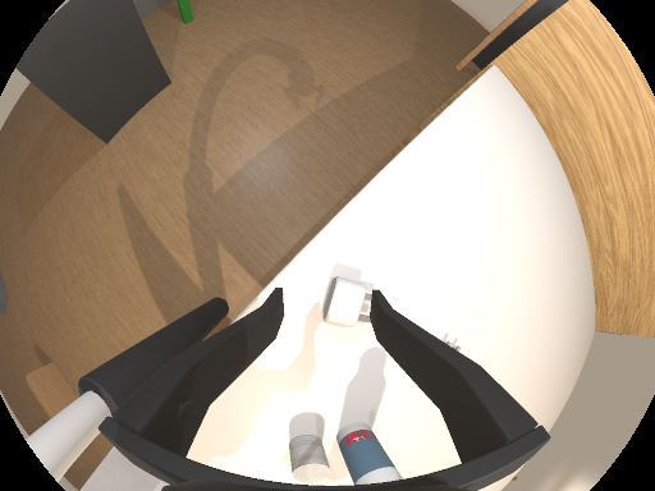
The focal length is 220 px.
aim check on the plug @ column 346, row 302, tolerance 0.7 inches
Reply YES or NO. NO
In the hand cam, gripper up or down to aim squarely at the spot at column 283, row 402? down
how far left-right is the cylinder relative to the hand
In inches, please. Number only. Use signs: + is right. -0.8
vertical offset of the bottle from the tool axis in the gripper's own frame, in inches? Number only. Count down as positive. 7.2
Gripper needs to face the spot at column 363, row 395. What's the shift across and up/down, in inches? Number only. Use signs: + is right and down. 1.6, 6.2
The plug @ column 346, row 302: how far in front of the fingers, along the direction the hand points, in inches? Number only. 2.7
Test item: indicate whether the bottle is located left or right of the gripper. right
